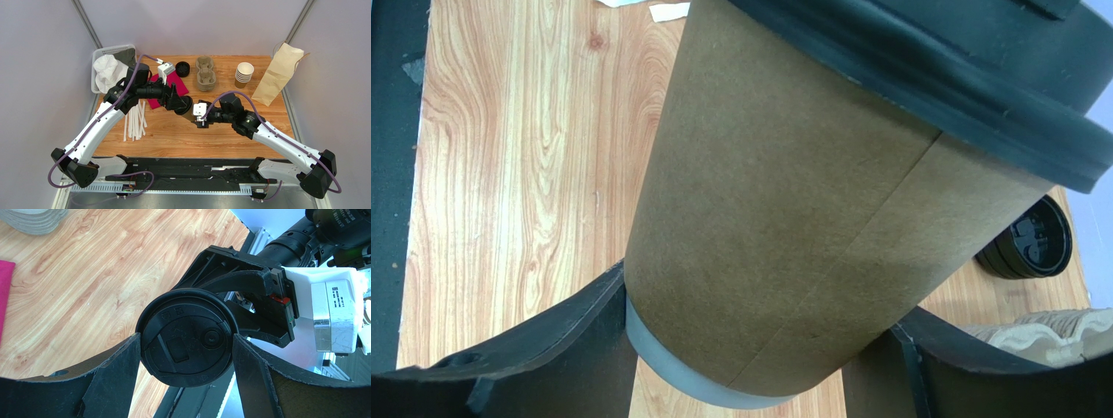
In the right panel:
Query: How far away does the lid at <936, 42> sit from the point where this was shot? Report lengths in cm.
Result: Somewhere near 5.6 cm.
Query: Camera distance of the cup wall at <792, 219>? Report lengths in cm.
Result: Roughly 7.6 cm from the viewpoint.
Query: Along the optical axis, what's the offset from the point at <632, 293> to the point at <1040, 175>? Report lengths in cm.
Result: Roughly -4.8 cm.
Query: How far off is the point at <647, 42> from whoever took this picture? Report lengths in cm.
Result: I'd say 40.7 cm.
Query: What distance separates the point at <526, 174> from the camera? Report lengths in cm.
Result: Its depth is about 33.9 cm.
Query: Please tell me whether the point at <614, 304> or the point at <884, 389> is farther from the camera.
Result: That's the point at <614, 304>.
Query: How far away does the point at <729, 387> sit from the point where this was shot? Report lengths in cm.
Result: It's roughly 10.7 cm from the lens.
